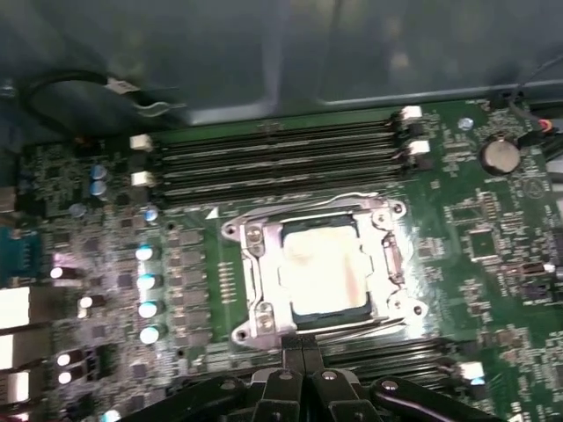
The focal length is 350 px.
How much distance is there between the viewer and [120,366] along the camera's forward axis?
176 millimetres

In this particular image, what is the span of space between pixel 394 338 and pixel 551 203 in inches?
4.86

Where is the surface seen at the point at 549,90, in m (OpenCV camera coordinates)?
(0.170, -0.079, 0.218)

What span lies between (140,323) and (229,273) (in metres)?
0.052

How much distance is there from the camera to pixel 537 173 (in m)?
0.205

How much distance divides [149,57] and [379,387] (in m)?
0.151

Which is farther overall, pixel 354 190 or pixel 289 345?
pixel 354 190

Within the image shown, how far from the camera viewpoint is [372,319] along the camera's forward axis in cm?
18.0

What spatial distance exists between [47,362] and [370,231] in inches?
6.98

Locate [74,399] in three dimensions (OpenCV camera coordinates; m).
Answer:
(-0.101, 0.091, 0.170)

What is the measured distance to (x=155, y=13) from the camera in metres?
0.124

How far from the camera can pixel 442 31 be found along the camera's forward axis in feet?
0.495

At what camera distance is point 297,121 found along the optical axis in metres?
0.204

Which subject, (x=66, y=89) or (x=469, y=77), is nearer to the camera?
(x=66, y=89)

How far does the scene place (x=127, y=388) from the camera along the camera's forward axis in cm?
17.4

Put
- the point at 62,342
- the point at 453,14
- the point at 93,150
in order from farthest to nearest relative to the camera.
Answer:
the point at 93,150 > the point at 62,342 > the point at 453,14

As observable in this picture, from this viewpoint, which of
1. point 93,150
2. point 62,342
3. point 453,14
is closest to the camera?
point 453,14

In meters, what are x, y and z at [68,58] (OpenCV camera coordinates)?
(-0.085, -0.063, 0.139)

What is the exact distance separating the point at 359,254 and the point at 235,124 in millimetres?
102

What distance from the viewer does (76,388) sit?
0.171 metres

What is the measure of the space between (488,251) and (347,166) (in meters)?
0.092

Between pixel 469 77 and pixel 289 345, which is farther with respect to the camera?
pixel 469 77

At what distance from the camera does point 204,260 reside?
187mm
